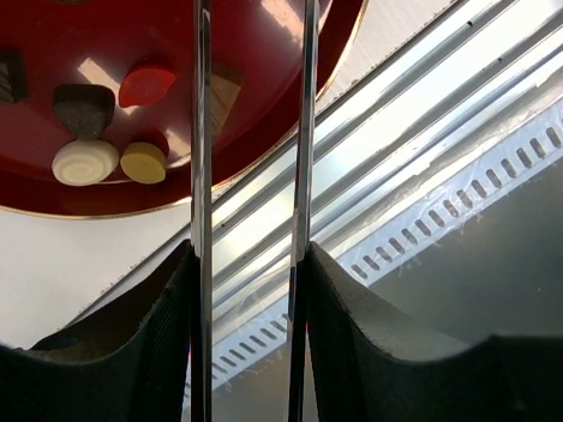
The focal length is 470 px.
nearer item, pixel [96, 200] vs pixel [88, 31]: pixel [88, 31]
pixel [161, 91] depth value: 24.6 cm
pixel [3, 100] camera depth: 23.6 cm
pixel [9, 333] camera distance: 34.9 cm
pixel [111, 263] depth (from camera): 32.3 cm
